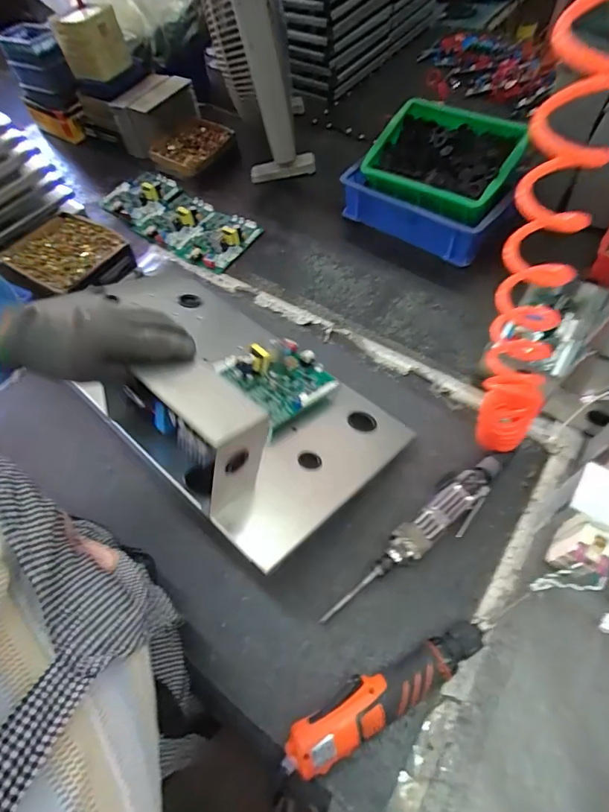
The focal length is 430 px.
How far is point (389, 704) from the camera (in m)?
0.431
